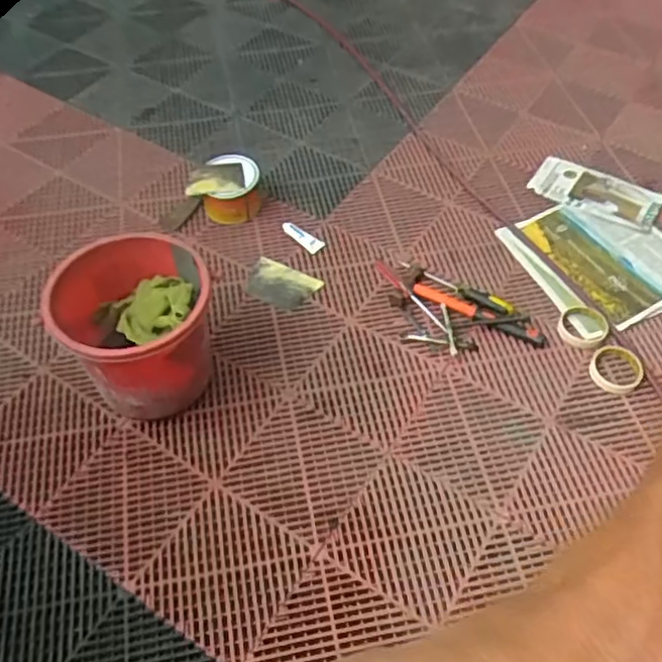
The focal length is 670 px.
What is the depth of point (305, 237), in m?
1.407
